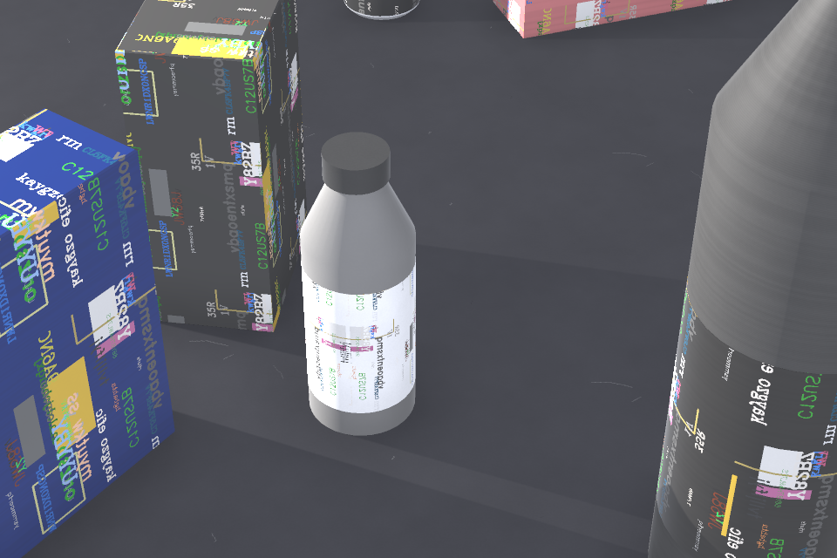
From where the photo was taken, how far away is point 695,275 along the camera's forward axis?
569mm

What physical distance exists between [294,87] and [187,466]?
8.10 inches

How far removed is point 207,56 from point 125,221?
0.316 ft

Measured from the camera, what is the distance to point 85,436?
686 mm

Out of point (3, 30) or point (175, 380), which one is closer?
point (175, 380)

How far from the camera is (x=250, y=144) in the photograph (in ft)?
2.389

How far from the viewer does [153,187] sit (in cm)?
75.2

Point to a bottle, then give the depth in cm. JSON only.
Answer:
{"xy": [359, 291], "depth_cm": 68.6}

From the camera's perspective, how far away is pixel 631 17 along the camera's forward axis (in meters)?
1.060

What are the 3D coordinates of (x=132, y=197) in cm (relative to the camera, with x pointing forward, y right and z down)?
(65.0, -12.1, -3.4)

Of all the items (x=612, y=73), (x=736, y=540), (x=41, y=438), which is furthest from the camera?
(x=612, y=73)

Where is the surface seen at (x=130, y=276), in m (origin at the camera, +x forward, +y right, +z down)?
(0.669, -0.125, -0.001)

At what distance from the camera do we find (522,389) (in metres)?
0.768

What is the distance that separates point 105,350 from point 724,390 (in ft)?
0.892

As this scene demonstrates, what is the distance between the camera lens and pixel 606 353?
2.591ft

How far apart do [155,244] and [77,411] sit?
0.127m

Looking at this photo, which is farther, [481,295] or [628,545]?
[481,295]

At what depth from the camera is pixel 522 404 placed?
0.760 metres
